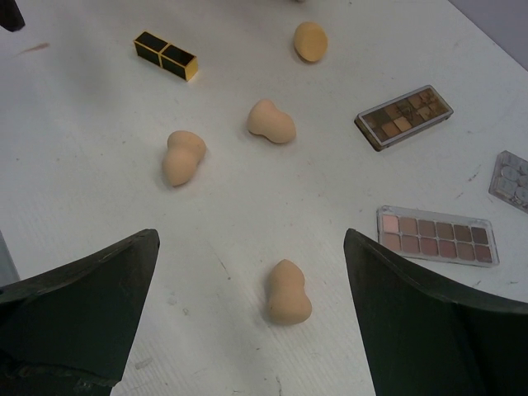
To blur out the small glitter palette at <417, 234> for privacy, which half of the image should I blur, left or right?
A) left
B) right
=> B)
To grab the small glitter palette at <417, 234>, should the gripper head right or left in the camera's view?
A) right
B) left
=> A)
